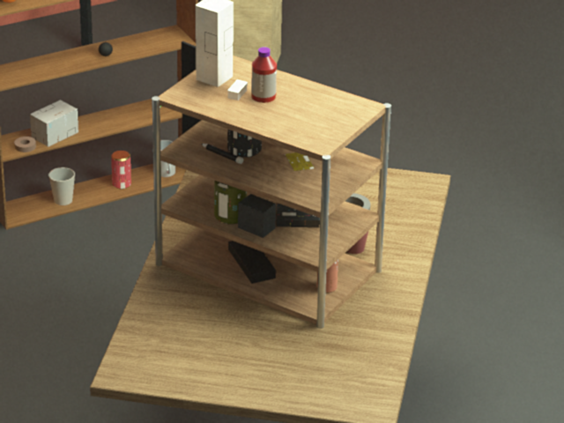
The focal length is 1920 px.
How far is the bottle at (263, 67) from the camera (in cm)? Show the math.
True size: about 14.4 cm
Edge pixels: (263, 47), (263, 102)
Size in the image = 102 - 47 = 55 px
Distance from the camera = focal length * true size / size in the image = 1920 * 14.4 / 55 = 502.7 cm
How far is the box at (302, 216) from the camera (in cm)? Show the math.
True size: about 10.5 cm
Edge pixels: (277, 215), (317, 217)
Size in the image = sqrt((317 - 277)^2 + (217 - 215)^2) = 40 px
Distance from the camera = focal length * true size / size in the image = 1920 * 10.5 / 40 = 504.0 cm
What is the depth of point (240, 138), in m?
4.908
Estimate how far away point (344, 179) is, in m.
4.865
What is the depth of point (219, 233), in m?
4.962
